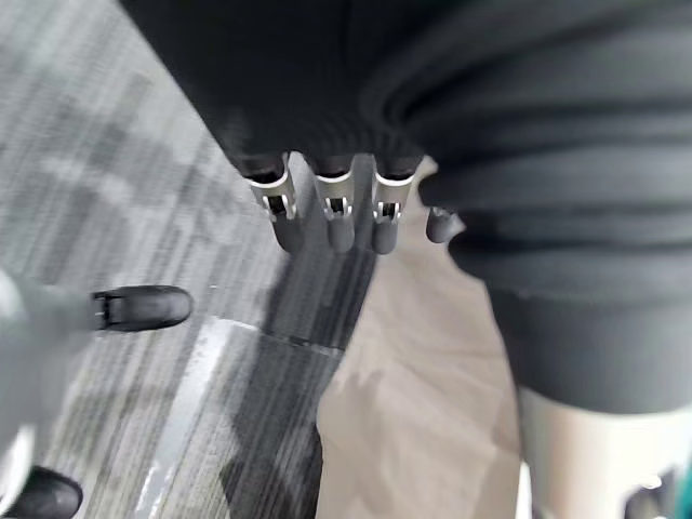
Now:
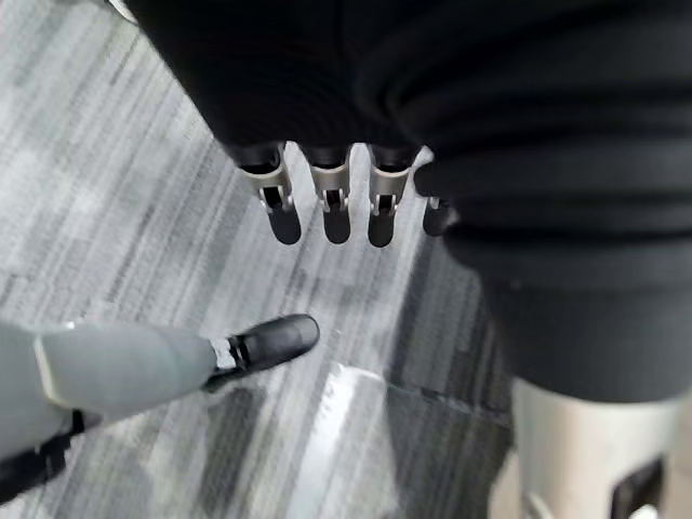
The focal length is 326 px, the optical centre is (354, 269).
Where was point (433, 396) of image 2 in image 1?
[298, 342]
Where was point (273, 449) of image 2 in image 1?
[143, 392]
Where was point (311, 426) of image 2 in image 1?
[183, 370]
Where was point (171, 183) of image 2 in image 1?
[22, 119]
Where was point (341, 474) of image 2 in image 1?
[211, 409]
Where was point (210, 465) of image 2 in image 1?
[75, 409]
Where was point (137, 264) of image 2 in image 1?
out of view
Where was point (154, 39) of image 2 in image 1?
on the gripper
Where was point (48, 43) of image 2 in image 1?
out of view
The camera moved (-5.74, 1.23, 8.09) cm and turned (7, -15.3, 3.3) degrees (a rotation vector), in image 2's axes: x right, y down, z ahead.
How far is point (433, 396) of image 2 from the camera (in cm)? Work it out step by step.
Same point in image 1: (298, 342)
Lens distortion: small
Corrected for the turn = (298, 342) rotated by (-7, 15.3, -3.3) degrees = (391, 385)
Shift in x = 391 - 433 = -42 px
Pixels from centre = 391 - 354 = 37 px
Depth = (focal length * move right - pixels from centre * move ahead) / shift = (326 * (-5.74) - 37 * 8.09) / (-42) = (-1871.24 - 299.33) / (-42) = -2170.57 / (-42) = 51.7 cm
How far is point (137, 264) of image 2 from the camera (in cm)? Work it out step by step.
Same point in image 1: out of view, so can't triangulate
Depth ~ 54.1 cm
